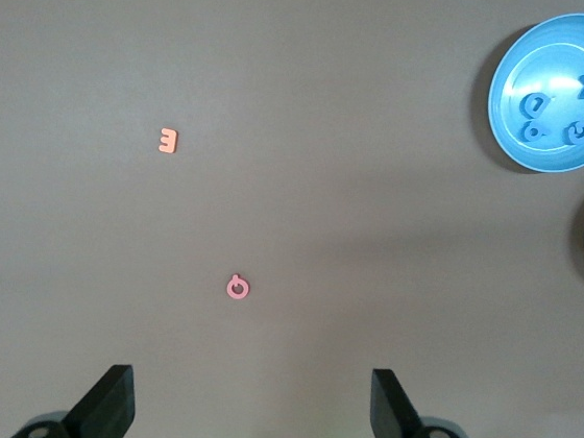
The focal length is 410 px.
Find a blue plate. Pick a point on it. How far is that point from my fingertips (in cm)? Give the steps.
Where the fingertips would meet: at (253, 387), depth ~ 16.4 cm
Blue plate: at (550, 87), depth ~ 54.1 cm
Forward = object depth - fingertip depth = 54.1 - 16.4 = 37.7 cm
Right of the fingertips ~ 37.7 cm
Down from the fingertips ~ -26.2 cm
Distance = sqrt(forward**2 + right**2 + down**2) = sqrt(37.7**2 + 37.7**2 + (-26.2)**2) = 59.4 cm
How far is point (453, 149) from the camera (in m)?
0.568
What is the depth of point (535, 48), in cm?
52.6
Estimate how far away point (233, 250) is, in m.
0.607
